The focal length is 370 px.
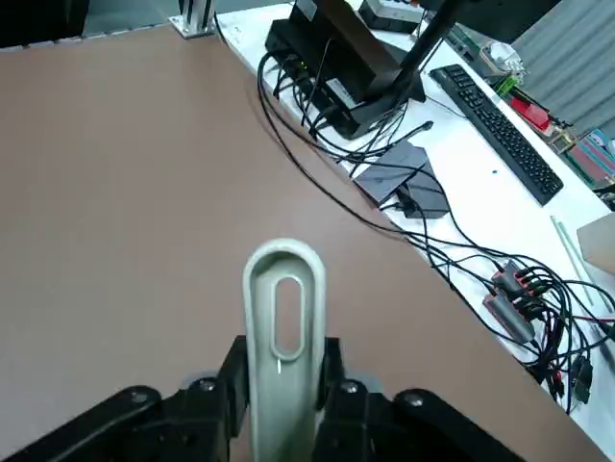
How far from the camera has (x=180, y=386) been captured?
406 millimetres

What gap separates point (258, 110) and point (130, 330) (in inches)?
16.51

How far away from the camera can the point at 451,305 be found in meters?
0.626

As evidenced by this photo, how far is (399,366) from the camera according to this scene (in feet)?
1.742

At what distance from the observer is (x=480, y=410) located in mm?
553

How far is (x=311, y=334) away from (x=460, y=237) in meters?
0.639

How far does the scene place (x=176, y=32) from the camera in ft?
2.159

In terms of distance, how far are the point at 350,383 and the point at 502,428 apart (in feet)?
1.901

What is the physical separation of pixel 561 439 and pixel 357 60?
2.339 feet

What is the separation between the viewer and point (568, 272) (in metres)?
0.816

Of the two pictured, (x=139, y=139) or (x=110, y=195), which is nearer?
(x=110, y=195)

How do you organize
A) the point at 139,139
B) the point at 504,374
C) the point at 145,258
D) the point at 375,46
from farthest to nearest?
1. the point at 375,46
2. the point at 504,374
3. the point at 139,139
4. the point at 145,258

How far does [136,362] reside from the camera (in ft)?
1.312

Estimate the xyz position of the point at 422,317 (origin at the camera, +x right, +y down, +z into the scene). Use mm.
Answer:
(179, 128, 589)

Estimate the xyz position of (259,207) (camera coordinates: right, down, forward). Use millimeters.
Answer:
(-73, -43, 558)

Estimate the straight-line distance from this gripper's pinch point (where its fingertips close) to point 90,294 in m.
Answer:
0.348

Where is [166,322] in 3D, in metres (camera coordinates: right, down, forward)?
(-0.165, 0.100, 0.431)

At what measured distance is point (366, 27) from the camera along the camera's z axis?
708 millimetres

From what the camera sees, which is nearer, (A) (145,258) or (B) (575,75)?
(A) (145,258)

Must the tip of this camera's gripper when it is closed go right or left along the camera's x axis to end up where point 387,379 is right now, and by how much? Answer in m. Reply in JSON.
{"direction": "right", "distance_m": 0.117}

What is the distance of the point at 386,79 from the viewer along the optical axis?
2.244ft

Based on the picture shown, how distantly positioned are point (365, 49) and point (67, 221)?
0.553m

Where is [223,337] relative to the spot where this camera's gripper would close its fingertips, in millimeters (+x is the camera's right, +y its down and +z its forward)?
(-95, 71, 294)

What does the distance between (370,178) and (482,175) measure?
0.349 meters

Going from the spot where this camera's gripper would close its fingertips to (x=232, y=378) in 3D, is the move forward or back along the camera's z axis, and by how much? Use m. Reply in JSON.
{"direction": "back", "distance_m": 0.039}

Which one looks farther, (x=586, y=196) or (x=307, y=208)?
(x=586, y=196)

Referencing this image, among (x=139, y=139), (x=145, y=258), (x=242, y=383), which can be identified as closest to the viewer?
(x=242, y=383)
